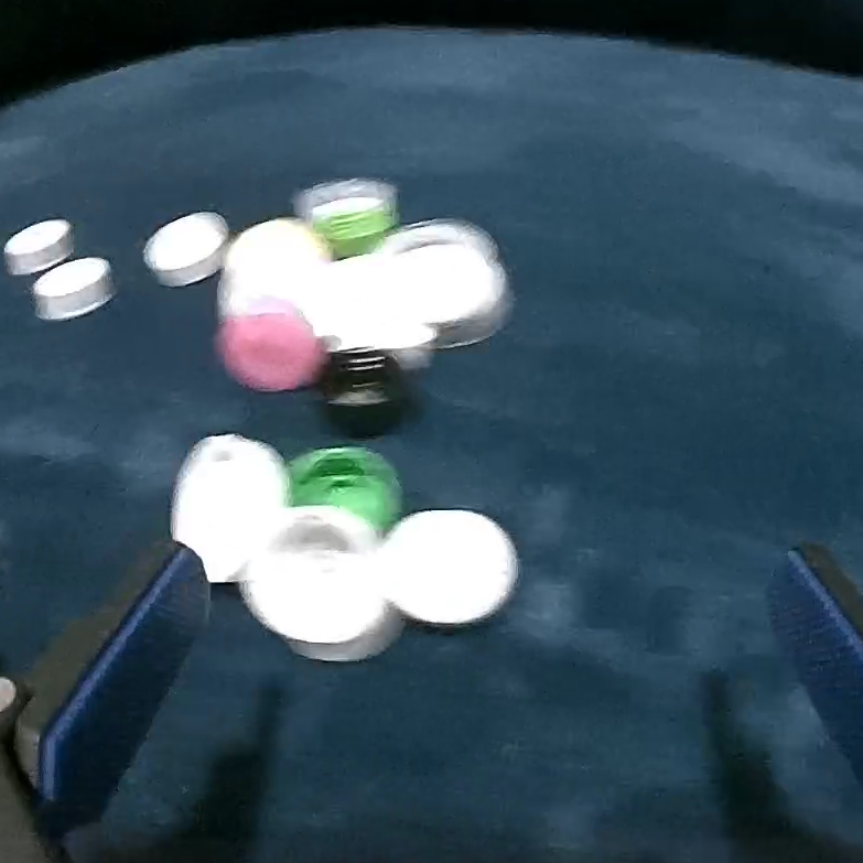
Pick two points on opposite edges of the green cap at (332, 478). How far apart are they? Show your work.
Physical span ≈ 3.3 cm
Endpoints: (288, 463), (400, 503)
Apparent span = sqrt((400 - 288)^2 + (503 - 463)^2) = 119 px
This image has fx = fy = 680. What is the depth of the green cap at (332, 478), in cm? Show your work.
Distance = focal length * physical span / apparent span = 680 * 3.3 / 119 = 18.9 cm
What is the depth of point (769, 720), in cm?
13.9
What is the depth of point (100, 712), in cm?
6.8
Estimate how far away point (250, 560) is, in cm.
15.9
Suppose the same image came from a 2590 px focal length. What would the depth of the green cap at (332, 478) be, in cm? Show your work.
Distance = focal length * physical span / apparent span = 2590 * 3.3 / 119 = 71.8 cm
